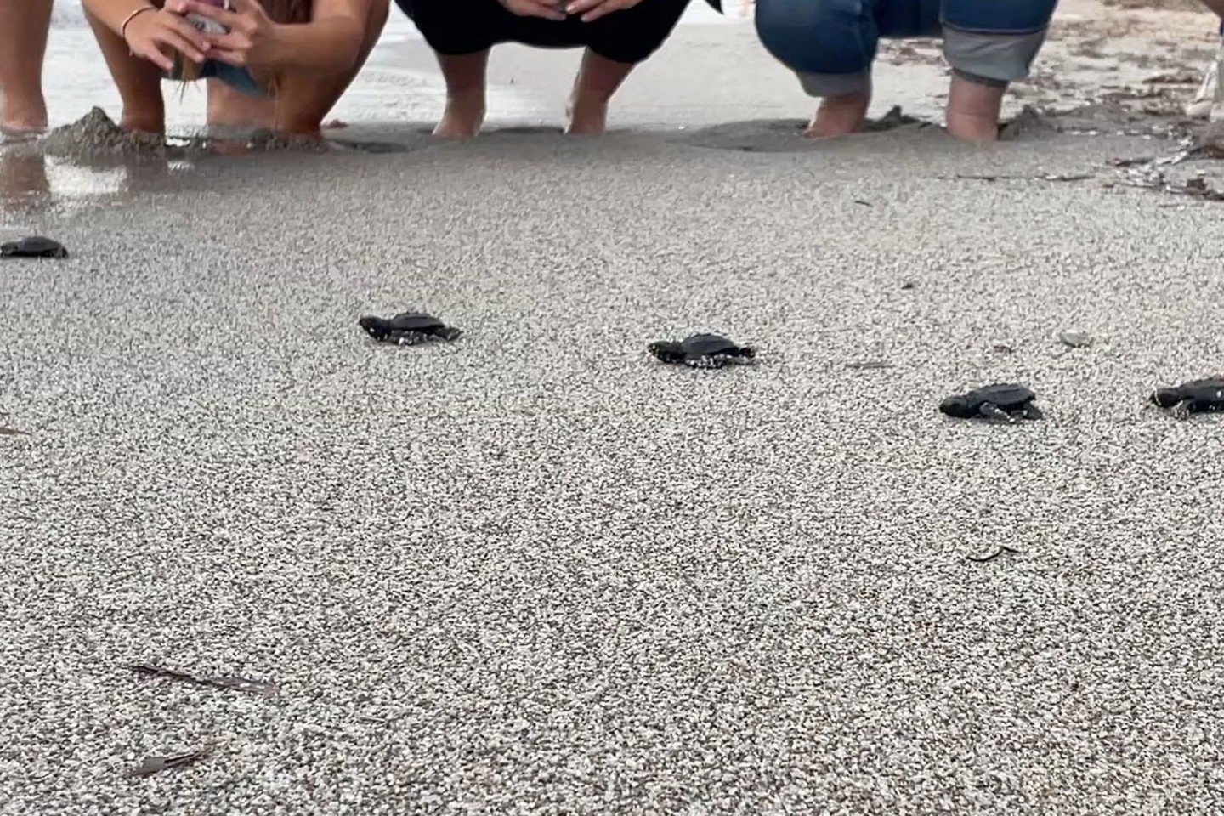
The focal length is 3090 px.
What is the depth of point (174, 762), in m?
1.445
